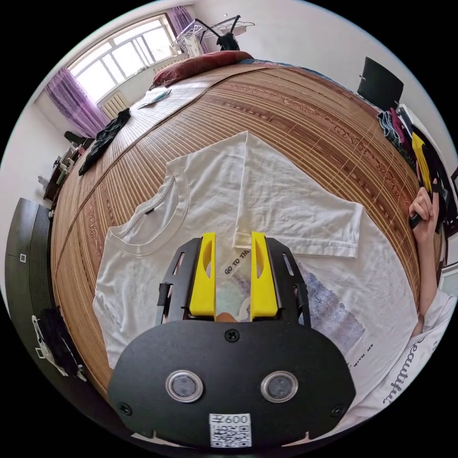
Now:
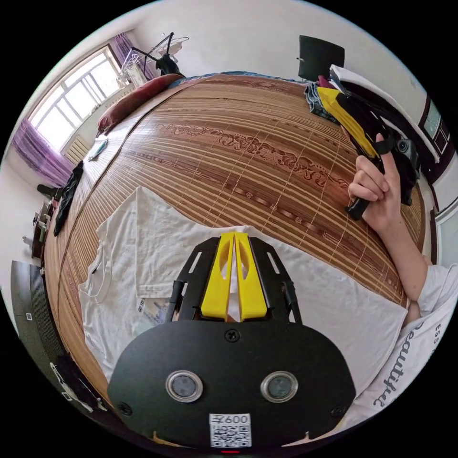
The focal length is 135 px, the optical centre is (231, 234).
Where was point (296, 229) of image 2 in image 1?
[384, 221]
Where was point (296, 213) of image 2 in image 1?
[385, 209]
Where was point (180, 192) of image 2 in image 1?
[299, 155]
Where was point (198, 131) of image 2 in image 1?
[311, 112]
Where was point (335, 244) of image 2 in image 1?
[400, 241]
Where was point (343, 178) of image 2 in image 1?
[407, 197]
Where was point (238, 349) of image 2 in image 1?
on the gripper
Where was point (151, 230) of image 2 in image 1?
[266, 179]
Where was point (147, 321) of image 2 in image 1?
[236, 286]
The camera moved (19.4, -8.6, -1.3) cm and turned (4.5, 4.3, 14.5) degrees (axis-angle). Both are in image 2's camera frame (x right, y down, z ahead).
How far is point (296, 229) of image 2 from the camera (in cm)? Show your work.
Match in image 1: (384, 221)
Lens distortion: too large to triangulate
Depth by eye ≈ 21.4 cm
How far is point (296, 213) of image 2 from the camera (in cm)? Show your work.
Match in image 1: (385, 209)
Lens distortion: too large to triangulate
Depth by eye ≈ 21.6 cm
